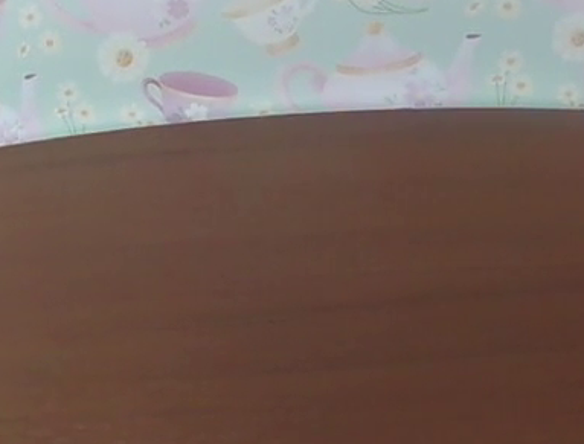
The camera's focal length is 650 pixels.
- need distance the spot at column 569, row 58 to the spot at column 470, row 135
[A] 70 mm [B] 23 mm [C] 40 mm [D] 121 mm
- D
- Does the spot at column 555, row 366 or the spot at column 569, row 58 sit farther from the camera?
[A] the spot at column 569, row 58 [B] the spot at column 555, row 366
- A
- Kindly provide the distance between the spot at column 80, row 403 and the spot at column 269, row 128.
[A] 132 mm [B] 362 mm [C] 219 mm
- C
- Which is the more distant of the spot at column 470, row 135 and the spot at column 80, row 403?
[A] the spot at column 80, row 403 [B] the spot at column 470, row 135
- B
